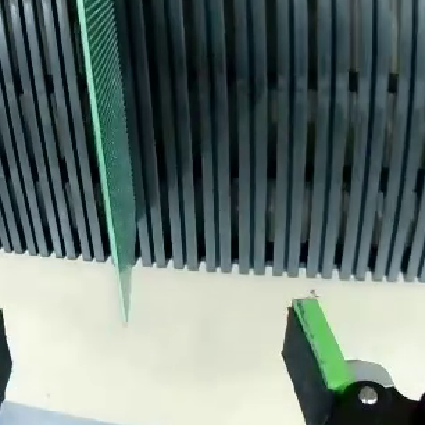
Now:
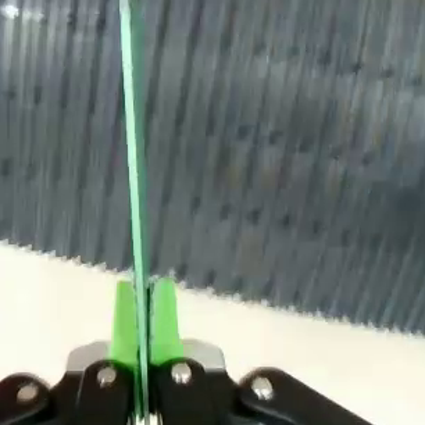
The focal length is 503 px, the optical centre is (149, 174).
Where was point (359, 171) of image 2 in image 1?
[387, 100]
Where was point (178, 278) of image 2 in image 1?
[199, 261]
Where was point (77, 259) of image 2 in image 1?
[80, 257]
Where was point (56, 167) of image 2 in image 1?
[32, 160]
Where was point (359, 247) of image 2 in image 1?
[400, 191]
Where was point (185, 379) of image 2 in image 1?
on the gripper
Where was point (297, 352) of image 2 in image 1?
[351, 311]
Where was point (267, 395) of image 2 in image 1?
on the gripper
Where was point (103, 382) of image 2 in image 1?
on the gripper
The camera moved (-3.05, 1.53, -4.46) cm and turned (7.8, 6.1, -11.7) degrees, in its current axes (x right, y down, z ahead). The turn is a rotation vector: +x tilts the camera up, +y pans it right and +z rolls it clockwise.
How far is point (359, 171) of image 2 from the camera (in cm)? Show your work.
Match in image 1: (387, 100)
Lens distortion: too large to triangulate
Estimated depth ≈ 23.8 cm
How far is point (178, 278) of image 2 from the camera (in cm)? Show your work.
Match in image 1: (199, 261)
Lens distortion: small
Without the rotation = (199, 261) rotated by (-7.8, -6.1, 11.7) degrees = (120, 336)
Disparity in x = 120 − 178 = -58 px
Pixels from centre = 120 − 149 = -29 px
Depth = (focal length × move right − pixels from centre × move ahead) ÷ disparity = (503 × (-3.05) − (-29) × (-4.46)) ÷ (-58) = (-1534.15 − 129.34) ÷ (-58) = -1663.49 ÷ (-58) = 28.7 cm
